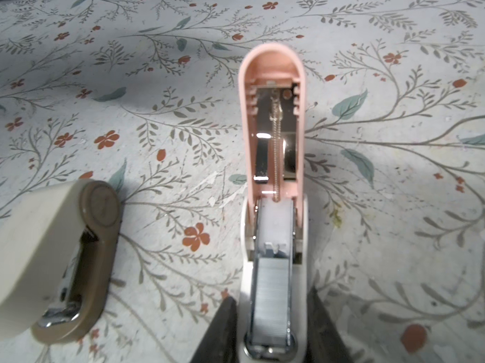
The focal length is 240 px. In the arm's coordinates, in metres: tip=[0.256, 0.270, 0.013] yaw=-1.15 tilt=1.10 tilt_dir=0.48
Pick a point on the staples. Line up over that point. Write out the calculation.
Staples: at (272, 299)
Spot straight below the gripper: (269, 310)
Gap right in the picture ≈ 0.003 m
Gap up in the picture ≈ 0.001 m
Picture right, in the arm's axes = (cos(yaw), sin(yaw)) = (cos(-1.15), sin(-1.15)) = (0.408, -0.913)
Picture up, in the arm's axes = (-sin(yaw), cos(yaw)) = (0.913, 0.408)
Move = gap right * picture right + gap up * picture up = 0.003 * (0.408, -0.913) + 0.001 * (0.913, 0.408) = (0.002, -0.002) m
New position = tip + move = (0.256, 0.270) + (0.002, -0.002) = (0.258, 0.268) m
Distance to move = sqrt(0.002^2 + (-0.002)^2) = 0.003 m
Lined up already (within 0.02 m)? 0.003 < 0.02, so yes
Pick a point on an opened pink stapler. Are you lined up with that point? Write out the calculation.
Opened pink stapler: at (271, 211)
Spot straight below the gripper: (269, 310)
Gap right in the picture ≈ 0.003 m
Gap up in the picture ≈ 0.031 m
Picture right, in the arm's axes = (cos(yaw), sin(yaw)) = (cos(-1.15), sin(-1.15)) = (0.408, -0.913)
Picture up, in the arm's axes = (-sin(yaw), cos(yaw)) = (0.913, 0.408)
Move = gap right * picture right + gap up * picture up = 0.003 * (0.408, -0.913) + 0.031 * (0.913, 0.408) = (0.030, 0.010) m
New position = tip + move = (0.256, 0.270) + (0.030, 0.010) = (0.286, 0.280) m
Distance to move = sqrt(0.030^2 + 0.010^2) = 0.032 m
Lined up (within 0.02 m)? 0.032 >= 0.02, so no
